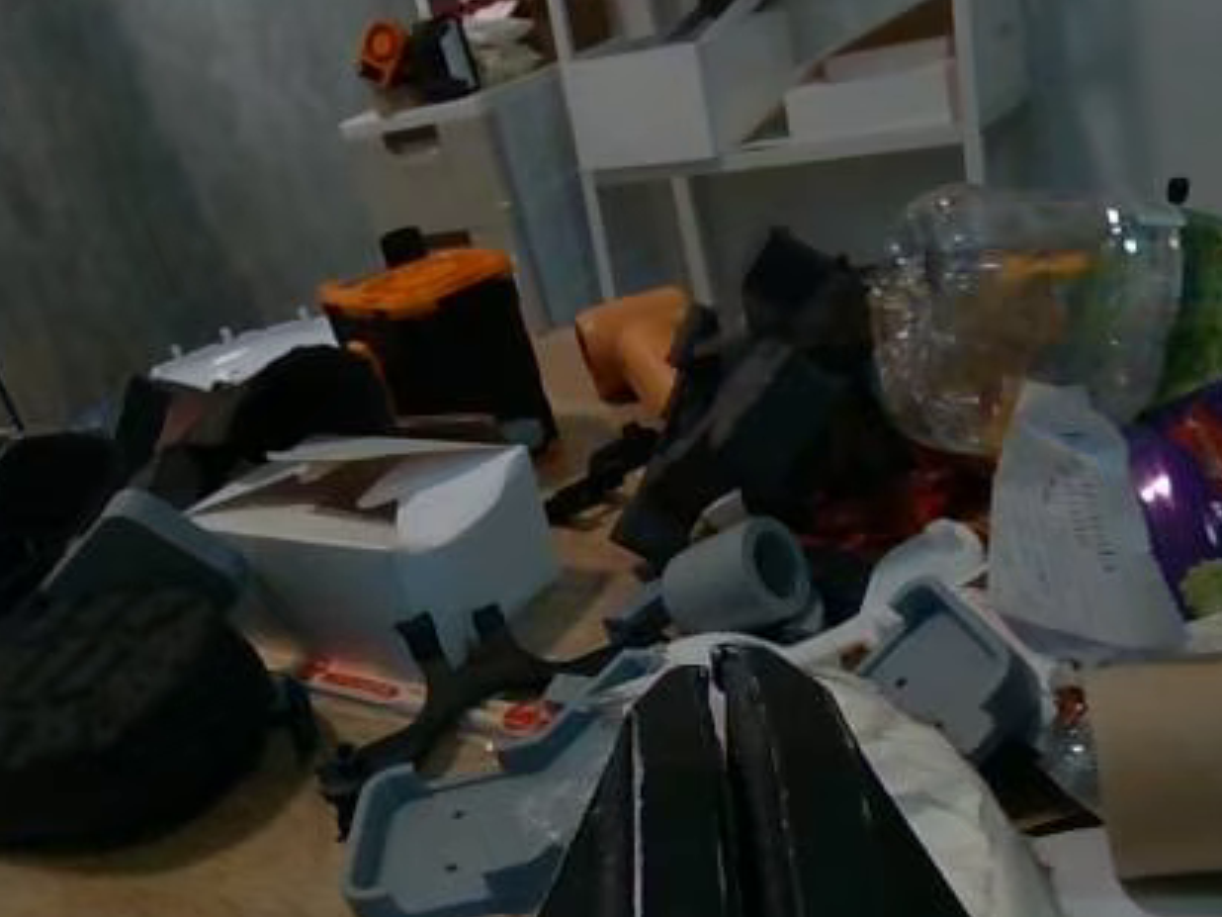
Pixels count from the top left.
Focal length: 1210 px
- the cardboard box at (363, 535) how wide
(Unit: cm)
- ~9 cm.
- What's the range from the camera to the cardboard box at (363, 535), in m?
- ~0.36 m.
